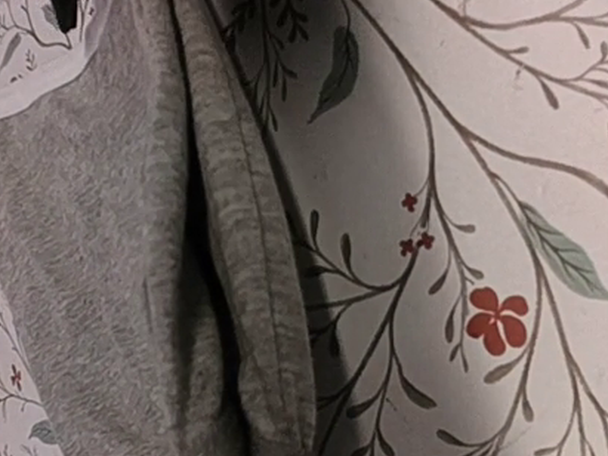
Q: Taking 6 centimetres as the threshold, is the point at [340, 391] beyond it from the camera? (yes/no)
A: yes
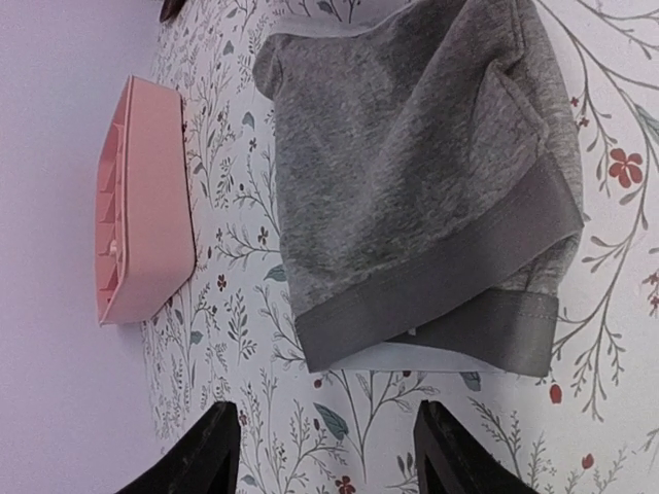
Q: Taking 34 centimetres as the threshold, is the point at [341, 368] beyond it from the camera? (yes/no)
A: no
